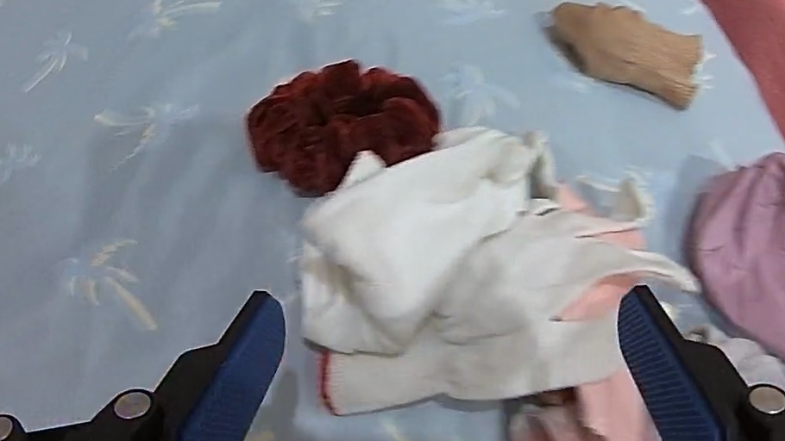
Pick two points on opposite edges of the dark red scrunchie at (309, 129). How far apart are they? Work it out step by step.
Real size ≈ 8.4 cm
Edge pixels: (255, 157), (422, 88)
Size in pixels = √((422 − 255)² + (157 − 88)²) = 181 px
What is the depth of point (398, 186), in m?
0.182
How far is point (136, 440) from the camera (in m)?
0.061
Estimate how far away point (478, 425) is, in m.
0.182
